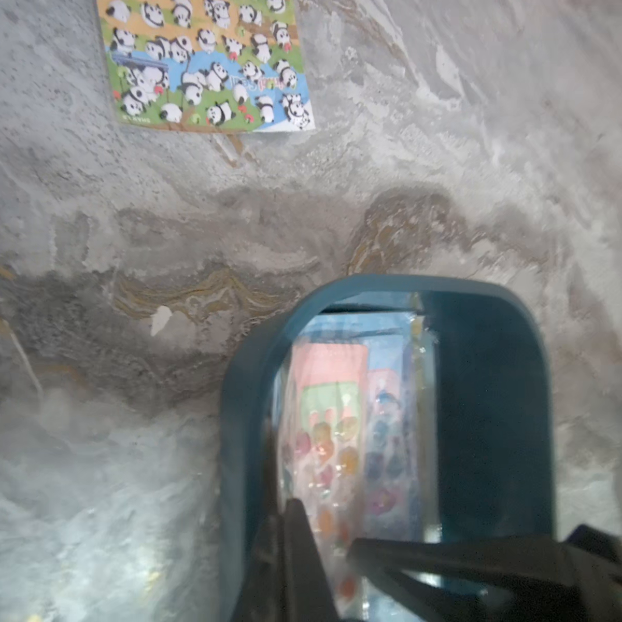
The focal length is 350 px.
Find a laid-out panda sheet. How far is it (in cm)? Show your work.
Position in the image: (205, 61)
Endpoints: (107, 66), (303, 66)
Size in pixels = 303 - 107 = 196 px
Actual size ~ 9.5 cm
Distance = focal length * actual size / size in pixels = 350 * 9.5 / 196 = 17.0 cm
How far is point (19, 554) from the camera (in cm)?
12.6
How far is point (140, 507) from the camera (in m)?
0.145
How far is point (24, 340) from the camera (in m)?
0.128
